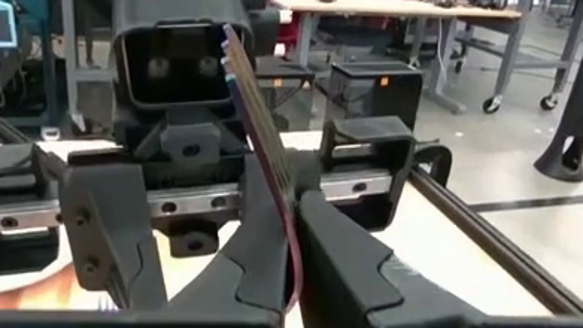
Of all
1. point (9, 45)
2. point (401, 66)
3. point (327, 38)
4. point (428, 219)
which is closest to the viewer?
point (428, 219)

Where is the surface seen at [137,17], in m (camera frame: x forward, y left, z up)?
(0.161, 0.054, 0.051)

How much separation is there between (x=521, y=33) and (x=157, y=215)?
390.9 cm

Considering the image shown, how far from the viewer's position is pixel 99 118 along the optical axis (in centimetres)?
269.2

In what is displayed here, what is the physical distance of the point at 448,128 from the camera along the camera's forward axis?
337.2cm

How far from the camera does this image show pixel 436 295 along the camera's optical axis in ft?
0.216

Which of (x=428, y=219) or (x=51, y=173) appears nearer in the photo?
(x=51, y=173)

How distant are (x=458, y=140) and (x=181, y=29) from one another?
3228mm

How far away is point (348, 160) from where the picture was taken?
0.664 feet

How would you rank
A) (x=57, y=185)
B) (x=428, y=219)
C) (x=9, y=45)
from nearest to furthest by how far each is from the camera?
(x=57, y=185) < (x=428, y=219) < (x=9, y=45)

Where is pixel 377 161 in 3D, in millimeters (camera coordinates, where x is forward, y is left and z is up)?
(204, -35, 1)

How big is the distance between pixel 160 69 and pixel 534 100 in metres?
4.418

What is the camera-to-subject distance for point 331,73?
2753 millimetres

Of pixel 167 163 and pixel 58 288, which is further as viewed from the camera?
pixel 58 288

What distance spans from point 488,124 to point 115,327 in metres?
3.761

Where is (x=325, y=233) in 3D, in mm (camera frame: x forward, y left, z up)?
(85, -6, -12)

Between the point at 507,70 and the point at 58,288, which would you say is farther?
the point at 507,70

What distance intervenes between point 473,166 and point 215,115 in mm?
2912

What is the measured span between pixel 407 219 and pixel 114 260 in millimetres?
560

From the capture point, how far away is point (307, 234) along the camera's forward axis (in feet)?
0.289

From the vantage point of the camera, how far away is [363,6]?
10.958ft

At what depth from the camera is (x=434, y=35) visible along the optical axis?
4.199 metres

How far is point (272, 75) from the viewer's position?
98.68 inches
